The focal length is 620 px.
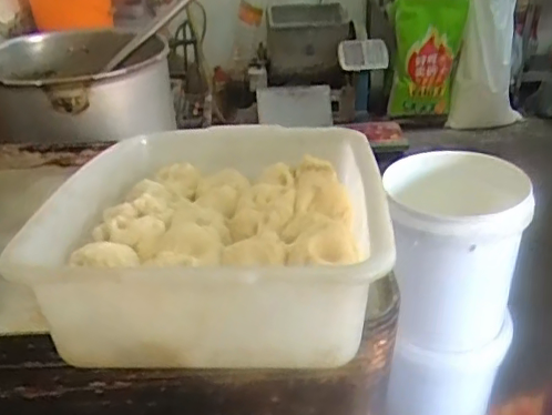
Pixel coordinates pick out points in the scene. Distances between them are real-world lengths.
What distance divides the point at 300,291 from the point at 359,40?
258.5 centimetres

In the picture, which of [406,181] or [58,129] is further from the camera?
[406,181]

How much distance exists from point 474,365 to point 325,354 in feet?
3.787

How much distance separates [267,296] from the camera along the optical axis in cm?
39.2

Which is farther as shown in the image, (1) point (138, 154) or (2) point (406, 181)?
(2) point (406, 181)

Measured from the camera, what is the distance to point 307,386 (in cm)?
55.2

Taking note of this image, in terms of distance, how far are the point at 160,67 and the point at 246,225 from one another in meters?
0.550

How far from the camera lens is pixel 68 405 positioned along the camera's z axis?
21.46 inches

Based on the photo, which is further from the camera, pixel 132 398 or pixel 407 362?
pixel 407 362

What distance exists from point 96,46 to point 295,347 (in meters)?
0.973

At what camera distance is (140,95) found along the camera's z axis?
41.02 inches

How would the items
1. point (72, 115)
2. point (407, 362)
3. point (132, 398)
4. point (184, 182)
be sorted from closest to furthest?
point (132, 398)
point (184, 182)
point (72, 115)
point (407, 362)

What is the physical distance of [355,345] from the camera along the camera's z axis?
435 millimetres

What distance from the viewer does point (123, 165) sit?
0.659m

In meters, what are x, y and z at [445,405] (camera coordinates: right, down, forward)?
(0.425, 0.498, 1.529)

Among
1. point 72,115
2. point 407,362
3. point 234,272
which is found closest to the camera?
point 234,272

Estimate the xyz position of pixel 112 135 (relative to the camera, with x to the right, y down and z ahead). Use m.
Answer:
(-0.267, -0.116, 1.041)

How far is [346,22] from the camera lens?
2.849 metres

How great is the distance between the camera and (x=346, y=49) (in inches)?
112.82

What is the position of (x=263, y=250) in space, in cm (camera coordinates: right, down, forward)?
(-1.1, 3.6, 53.1)

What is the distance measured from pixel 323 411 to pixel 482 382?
1066 millimetres

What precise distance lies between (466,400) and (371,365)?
1.108m

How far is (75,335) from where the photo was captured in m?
0.432
